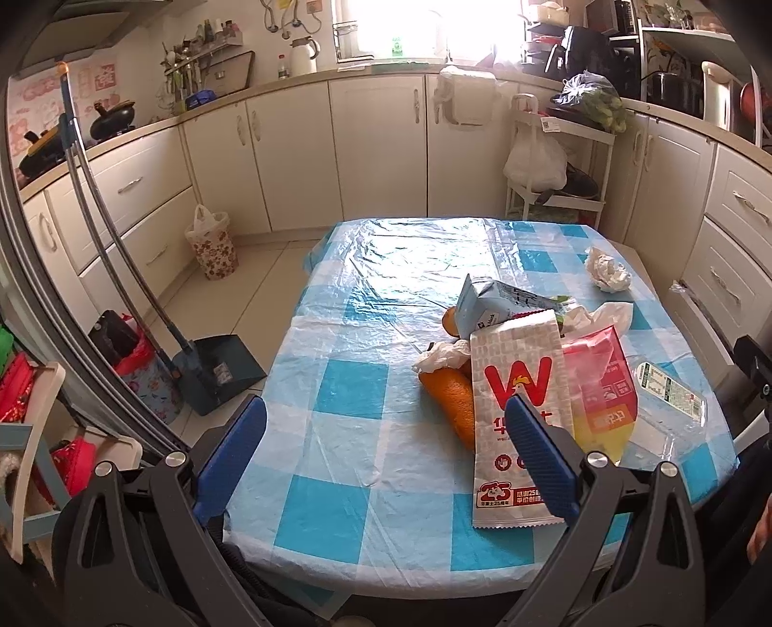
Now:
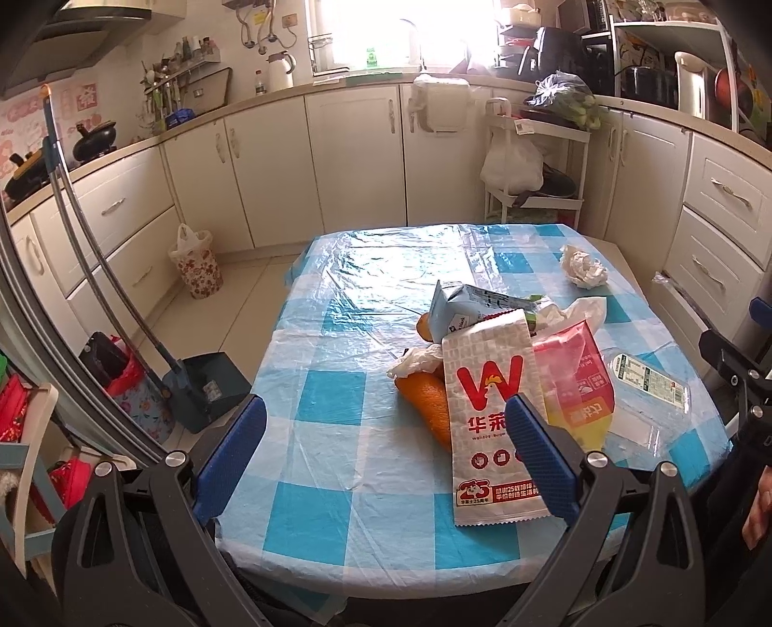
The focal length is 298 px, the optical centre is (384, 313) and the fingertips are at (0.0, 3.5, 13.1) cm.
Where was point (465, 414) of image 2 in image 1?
[491, 414]
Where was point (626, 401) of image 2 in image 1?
[647, 410]
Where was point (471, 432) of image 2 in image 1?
[496, 433]
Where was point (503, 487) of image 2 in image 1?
[524, 491]
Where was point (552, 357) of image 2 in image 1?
[579, 361]
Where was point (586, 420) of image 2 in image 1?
[609, 427]
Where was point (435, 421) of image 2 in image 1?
[460, 419]
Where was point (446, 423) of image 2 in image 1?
[471, 421]
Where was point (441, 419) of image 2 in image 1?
[465, 417]
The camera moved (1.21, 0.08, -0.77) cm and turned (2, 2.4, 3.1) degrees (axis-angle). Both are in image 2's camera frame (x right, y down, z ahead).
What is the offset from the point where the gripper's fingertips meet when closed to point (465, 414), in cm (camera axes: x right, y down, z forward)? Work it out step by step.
Match in image 1: (491, 414)
Lens distortion: too large to triangulate
Estimated depth ≈ 18.8 cm
Right of the camera ≈ 5.5 cm
Down from the camera ≈ 6.8 cm
Offset = (right, down, depth) − fingertips = (5.5, 6.8, 18.8) − (0.0, 3.5, 13.1) = (5.5, 3.3, 5.7) cm
If I closed now, would that point be between the fingertips? no
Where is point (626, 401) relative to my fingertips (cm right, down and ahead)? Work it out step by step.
Match in image 1: (647, 410)
Lens distortion: too large to triangulate
Estimated depth ≈ 15.5 cm
Right of the camera ≈ 17.5 cm
Down from the camera ≈ 6.4 cm
Offset = (right, down, depth) − fingertips = (17.5, 6.4, 15.5) − (0.0, 3.5, 13.1) = (17.5, 2.9, 2.4) cm
If I closed now, would that point be between the fingertips? no
